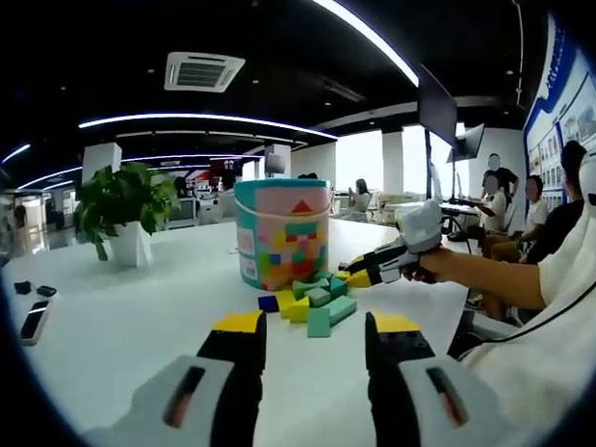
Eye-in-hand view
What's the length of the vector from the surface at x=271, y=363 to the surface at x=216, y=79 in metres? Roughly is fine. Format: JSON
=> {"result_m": 3.0}
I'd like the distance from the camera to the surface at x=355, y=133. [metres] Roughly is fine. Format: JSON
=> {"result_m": 5.1}
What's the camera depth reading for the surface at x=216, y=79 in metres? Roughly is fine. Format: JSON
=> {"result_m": 2.0}
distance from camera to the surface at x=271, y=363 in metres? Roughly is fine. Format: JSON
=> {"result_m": 0.2}
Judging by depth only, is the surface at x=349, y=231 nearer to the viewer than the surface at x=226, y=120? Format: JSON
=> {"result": true}
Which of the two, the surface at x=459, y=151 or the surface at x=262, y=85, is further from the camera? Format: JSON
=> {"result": "surface at x=262, y=85"}
